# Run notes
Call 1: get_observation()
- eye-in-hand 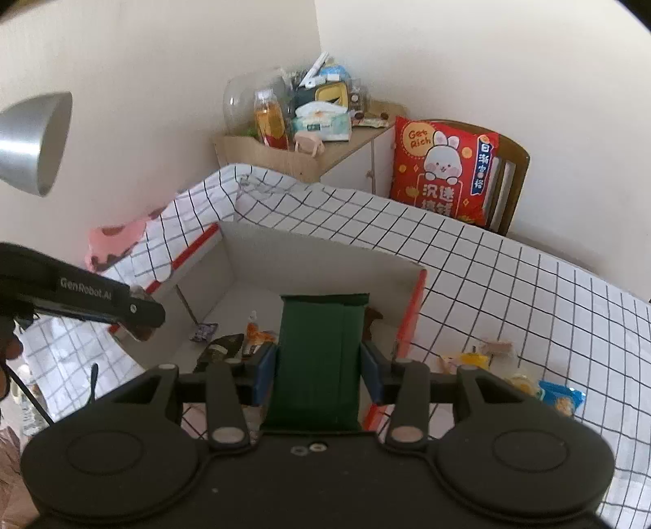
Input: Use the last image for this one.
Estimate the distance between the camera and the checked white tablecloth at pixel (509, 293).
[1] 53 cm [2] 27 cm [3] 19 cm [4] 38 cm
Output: [4]
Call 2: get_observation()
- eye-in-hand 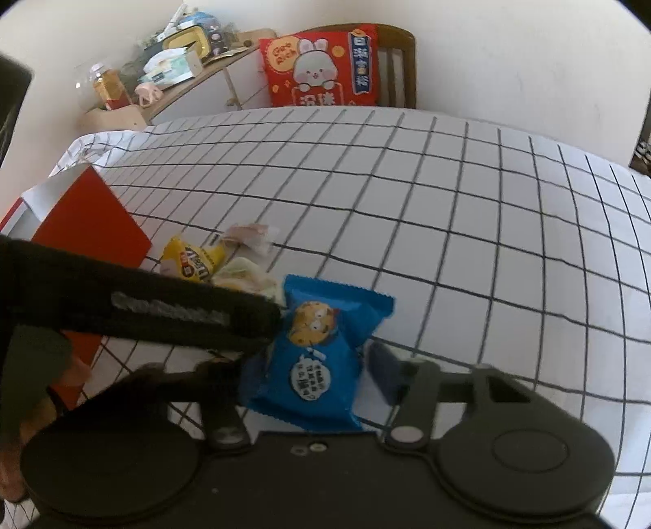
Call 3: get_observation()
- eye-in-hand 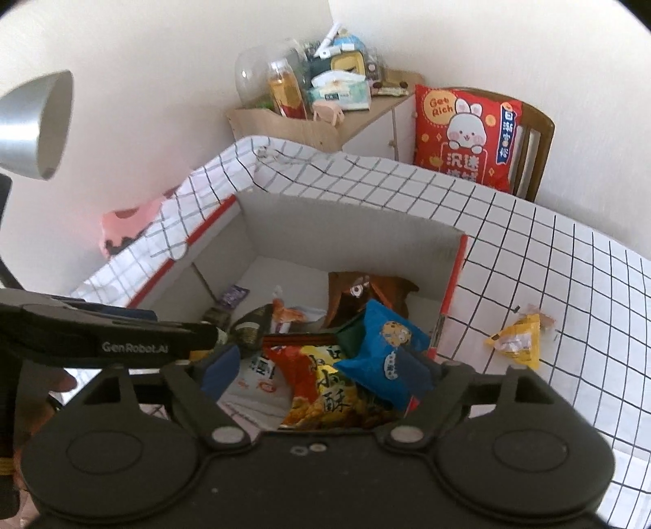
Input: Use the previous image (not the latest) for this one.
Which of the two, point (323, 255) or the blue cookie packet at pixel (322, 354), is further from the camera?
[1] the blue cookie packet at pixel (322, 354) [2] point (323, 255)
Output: [2]
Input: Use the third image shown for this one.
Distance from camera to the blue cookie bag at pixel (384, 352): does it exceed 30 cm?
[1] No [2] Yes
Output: [1]
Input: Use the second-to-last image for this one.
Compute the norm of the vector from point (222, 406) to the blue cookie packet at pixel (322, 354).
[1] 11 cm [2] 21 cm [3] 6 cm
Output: [3]
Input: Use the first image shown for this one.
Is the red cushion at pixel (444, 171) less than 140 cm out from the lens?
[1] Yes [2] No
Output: [1]
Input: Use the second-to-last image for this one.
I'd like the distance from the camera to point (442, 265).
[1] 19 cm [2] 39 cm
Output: [1]
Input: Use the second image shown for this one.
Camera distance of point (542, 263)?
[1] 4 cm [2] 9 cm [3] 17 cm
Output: [3]
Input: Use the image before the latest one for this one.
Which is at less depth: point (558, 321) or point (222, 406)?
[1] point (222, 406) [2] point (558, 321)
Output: [1]
